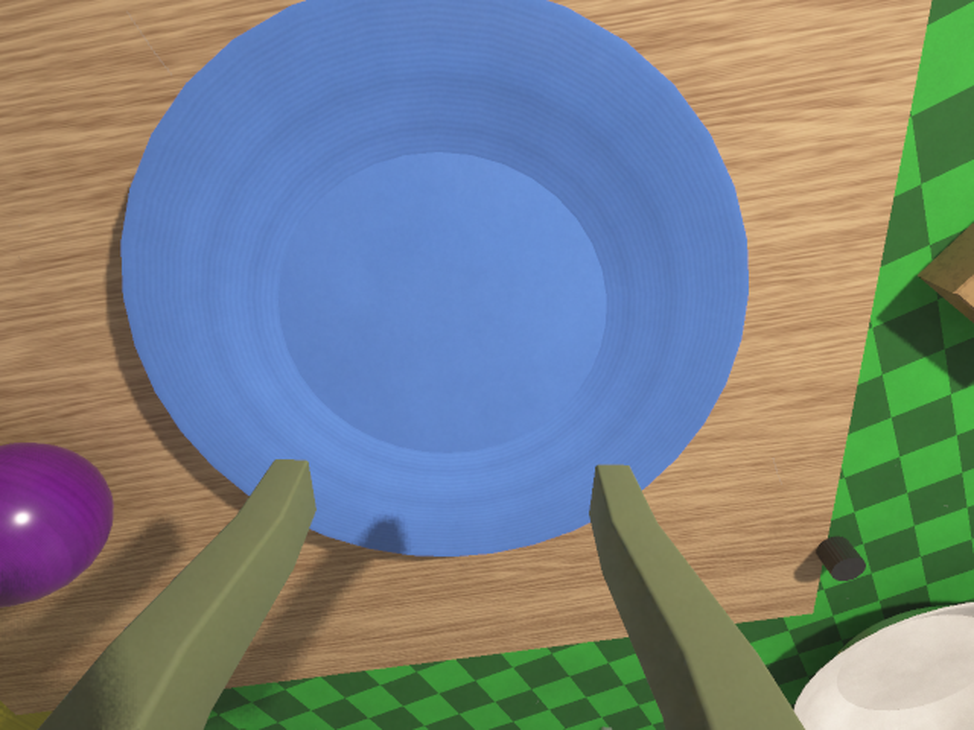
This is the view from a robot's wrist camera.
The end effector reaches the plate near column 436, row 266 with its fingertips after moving 1.1 centimeters to the left, 3.1 centimeters up and 9.3 centimeters forward.
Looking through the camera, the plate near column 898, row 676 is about 36.4 centimeters away.
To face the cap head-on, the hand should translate 19.4 centimeters to the right and 12.7 centimeters down.
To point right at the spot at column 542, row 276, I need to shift 3.1 centimeters to the right and 2.7 centimeters up.
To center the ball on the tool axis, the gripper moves 16.2 centimeters to the left and 5.5 centimeters down.
